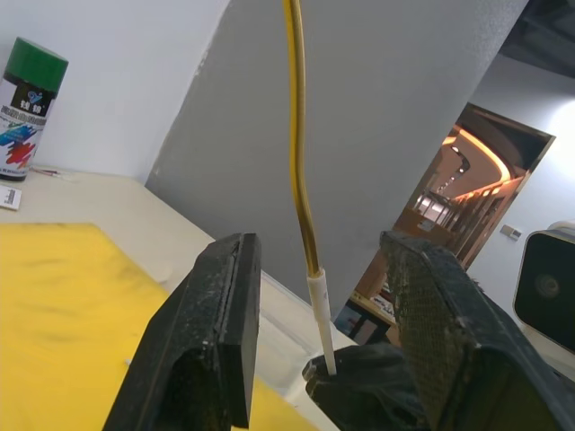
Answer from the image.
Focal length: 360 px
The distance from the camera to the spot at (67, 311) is 30.7 centimeters.
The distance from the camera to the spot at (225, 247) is 8.1 centimeters.
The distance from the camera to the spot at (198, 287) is 6.8 centimeters.
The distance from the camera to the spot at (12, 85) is 44.7 centimeters.
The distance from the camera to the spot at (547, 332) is 13.8 centimeters.
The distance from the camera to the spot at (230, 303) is 6.4 centimeters.
